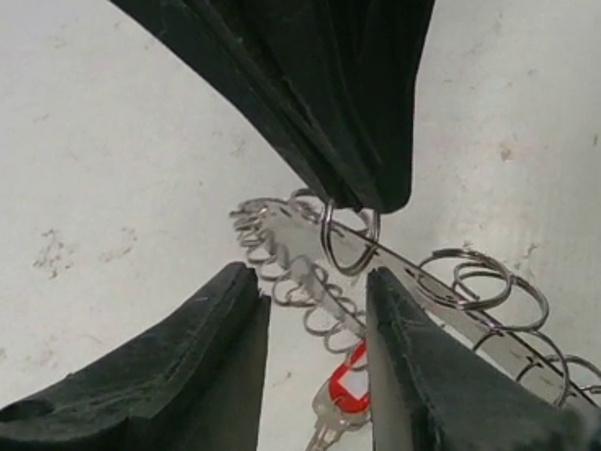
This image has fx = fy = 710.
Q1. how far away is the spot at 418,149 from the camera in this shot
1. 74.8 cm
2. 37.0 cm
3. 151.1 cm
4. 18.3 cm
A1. 2

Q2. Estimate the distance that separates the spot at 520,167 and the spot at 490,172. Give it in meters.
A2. 0.014 m

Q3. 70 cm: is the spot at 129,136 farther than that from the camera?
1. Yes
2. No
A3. 2

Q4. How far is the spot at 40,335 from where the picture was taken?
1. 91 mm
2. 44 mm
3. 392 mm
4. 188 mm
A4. 3

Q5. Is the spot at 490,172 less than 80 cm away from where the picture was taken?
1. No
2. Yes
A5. 2

